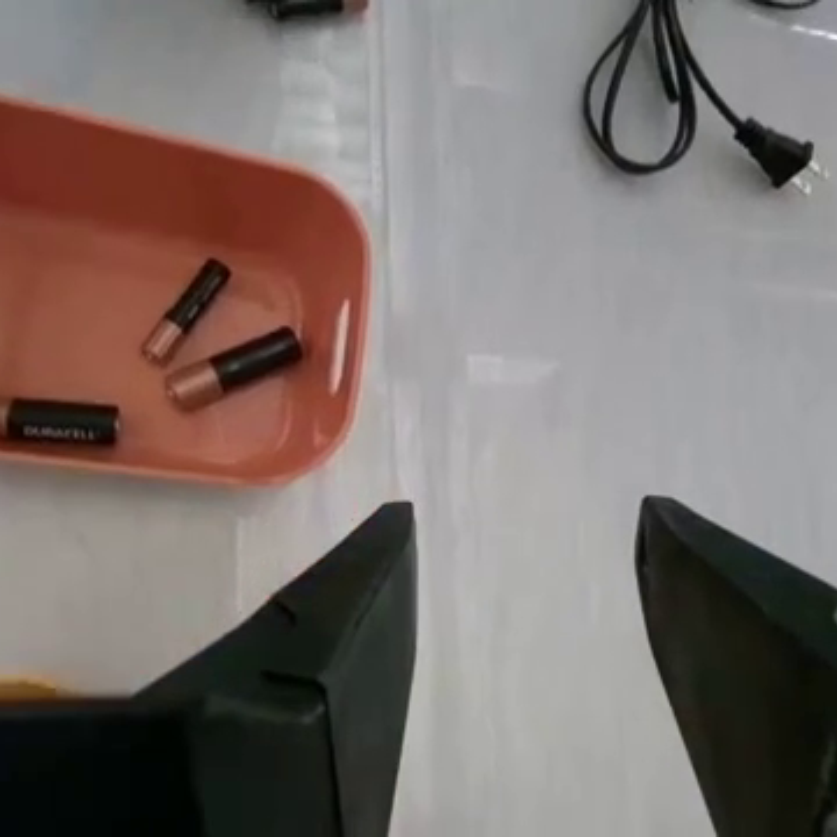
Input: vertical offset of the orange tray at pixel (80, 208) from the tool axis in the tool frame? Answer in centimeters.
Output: Up: 3.2cm.
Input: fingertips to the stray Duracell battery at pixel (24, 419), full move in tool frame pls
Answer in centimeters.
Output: Left: 14.9cm, down: 2.9cm, forward: 12.8cm.
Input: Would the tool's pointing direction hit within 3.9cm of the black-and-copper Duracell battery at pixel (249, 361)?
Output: No.
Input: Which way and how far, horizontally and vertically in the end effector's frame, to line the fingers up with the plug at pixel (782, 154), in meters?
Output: Right: 0.148m, up: 0.047m.
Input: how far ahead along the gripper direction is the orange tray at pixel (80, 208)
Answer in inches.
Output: 6.7in.
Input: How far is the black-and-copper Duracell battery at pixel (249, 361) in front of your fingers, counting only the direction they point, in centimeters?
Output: 16.2cm.
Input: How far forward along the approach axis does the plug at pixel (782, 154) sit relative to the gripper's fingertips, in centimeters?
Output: 30.4cm.
